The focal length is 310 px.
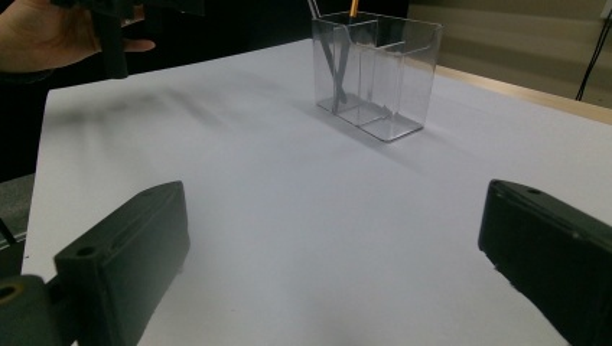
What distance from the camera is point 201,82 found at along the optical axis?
1.599ft

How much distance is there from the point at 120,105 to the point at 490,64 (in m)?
1.51

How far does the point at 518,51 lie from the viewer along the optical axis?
4.266 feet

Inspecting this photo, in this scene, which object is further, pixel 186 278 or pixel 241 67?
pixel 241 67

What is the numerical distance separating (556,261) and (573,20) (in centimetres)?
151.2

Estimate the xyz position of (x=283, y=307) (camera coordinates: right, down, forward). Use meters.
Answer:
(-0.012, 0.075, 0.174)

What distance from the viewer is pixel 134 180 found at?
0.28 meters

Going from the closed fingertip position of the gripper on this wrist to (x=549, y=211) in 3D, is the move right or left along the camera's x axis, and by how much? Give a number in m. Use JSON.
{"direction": "right", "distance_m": 0.047}

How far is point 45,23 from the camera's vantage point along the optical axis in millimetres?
335

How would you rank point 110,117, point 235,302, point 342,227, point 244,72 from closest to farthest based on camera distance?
point 235,302
point 342,227
point 110,117
point 244,72

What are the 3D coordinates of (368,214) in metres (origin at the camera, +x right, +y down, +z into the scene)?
(0.046, 0.031, 0.230)

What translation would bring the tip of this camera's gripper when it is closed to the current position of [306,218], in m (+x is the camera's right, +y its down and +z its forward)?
(-0.008, 0.027, 0.118)

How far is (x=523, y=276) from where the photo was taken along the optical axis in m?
0.08

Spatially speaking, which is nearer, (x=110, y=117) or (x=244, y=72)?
(x=110, y=117)

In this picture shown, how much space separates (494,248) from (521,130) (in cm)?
28.9

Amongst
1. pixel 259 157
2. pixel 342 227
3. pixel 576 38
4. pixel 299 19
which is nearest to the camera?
pixel 342 227

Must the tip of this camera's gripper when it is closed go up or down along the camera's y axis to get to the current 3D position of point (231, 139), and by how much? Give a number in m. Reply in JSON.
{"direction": "up", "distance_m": 0.042}

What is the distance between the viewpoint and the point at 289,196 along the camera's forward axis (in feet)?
0.82

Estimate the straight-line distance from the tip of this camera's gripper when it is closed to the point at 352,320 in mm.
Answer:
90

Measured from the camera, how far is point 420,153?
0.958ft

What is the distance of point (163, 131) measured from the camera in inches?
14.13

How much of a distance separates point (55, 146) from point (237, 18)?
0.74m

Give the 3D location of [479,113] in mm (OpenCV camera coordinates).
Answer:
(196, -67, 351)

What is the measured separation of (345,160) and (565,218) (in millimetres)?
222

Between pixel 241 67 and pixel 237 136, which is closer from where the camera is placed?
pixel 237 136

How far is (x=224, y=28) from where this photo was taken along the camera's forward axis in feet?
3.05

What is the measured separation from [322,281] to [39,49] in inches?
15.99
